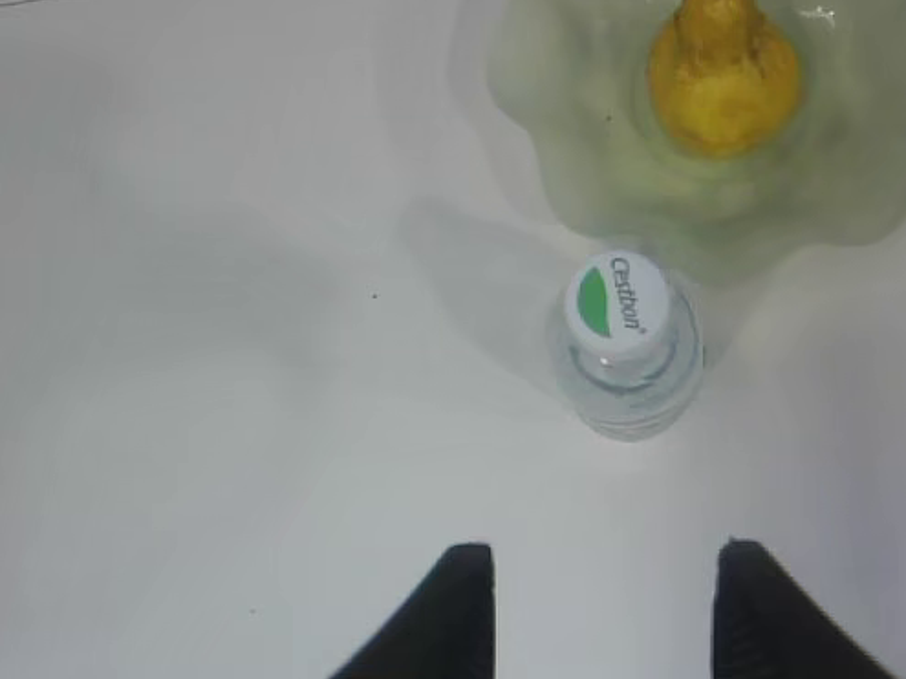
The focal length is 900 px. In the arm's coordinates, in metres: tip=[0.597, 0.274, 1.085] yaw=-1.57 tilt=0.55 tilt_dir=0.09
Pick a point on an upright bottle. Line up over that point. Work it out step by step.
Upright bottle: at (626, 354)
Going straight down, the gripper lands at: (629, 552)
Gap right in the image ≈ 0.002 m
Gap up in the image ≈ 0.061 m
Image right, in the arm's axes = (cos(yaw), sin(yaw)) = (cos(-1.57), sin(-1.57)) = (0.001, -1.000)
Image up, in the arm's axes = (-sin(yaw), cos(yaw)) = (1.000, 0.001)
Move = gap right * image right + gap up * image up = 0.002 * (0.001, -1.000) + 0.061 * (1.000, 0.001) = (0.061, -0.002) m
New position = tip + move = (0.597, 0.274) + (0.061, -0.002) = (0.658, 0.272) m
Length of the move = sqrt(0.061^2 + (-0.002)^2) = 0.061 m
Lined up before moving (within 0.02 m)? 0.061 >= 0.02, so no
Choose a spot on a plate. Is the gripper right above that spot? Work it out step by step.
Plate: at (551, 145)
Going straight down, the gripper lands at: (629, 552)
Gap right in the image ≈ -0.036 m
Gap up in the image ≈ 0.190 m
Image right, in the arm's axes = (cos(yaw), sin(yaw)) = (cos(-1.57), sin(-1.57)) = (0.001, -1.000)
Image up, in the arm's axes = (-sin(yaw), cos(yaw)) = (1.000, 0.001)
Move = gap right * image right + gap up * image up = -0.036 * (0.001, -1.000) + 0.190 * (1.000, 0.001) = (0.190, 0.036) m
New position = tip + move = (0.597, 0.274) + (0.190, 0.036) = (0.787, 0.310) m
Length of the move = sqrt(0.190^2 + 0.036^2) = 0.193 m
Lined up (within 0.02 m)? 0.193 >= 0.02, so no
